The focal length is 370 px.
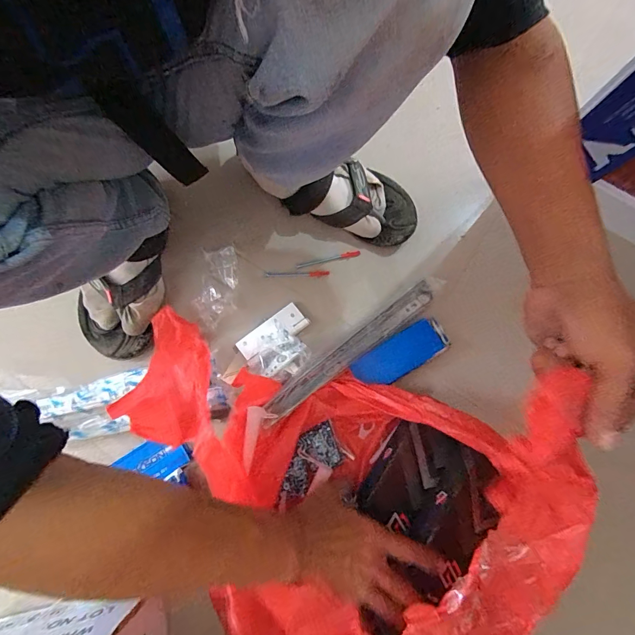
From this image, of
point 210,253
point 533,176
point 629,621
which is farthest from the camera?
point 629,621

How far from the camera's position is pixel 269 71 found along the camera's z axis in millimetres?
210

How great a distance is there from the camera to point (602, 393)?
0.796ft

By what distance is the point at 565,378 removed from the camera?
0.262 meters

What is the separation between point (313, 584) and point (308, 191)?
461 mm

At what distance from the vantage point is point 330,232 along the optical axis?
0.566m

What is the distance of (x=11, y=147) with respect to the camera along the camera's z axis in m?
0.233

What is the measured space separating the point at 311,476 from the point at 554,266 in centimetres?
36.2

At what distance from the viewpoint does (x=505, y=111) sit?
0.986ft

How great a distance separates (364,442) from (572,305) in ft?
1.028

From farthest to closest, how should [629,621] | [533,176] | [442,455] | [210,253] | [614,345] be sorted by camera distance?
1. [629,621]
2. [210,253]
3. [442,455]
4. [533,176]
5. [614,345]

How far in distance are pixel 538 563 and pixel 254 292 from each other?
444 millimetres

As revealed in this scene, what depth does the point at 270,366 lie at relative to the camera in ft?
1.612

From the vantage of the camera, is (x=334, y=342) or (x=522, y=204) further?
(x=334, y=342)

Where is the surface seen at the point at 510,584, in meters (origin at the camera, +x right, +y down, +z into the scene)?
(0.177, 0.246, 0.337)

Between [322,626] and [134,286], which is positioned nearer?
[322,626]

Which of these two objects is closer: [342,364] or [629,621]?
[342,364]

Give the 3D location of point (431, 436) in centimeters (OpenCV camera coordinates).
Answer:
(13.8, 14.4, 44.4)

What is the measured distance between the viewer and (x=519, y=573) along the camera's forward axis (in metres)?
0.335

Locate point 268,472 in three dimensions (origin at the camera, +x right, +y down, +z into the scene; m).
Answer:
(-0.059, 0.189, 0.445)

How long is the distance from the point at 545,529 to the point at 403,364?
23.9 cm

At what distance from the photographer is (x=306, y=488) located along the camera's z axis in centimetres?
46.8

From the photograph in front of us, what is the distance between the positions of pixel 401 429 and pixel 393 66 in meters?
0.383
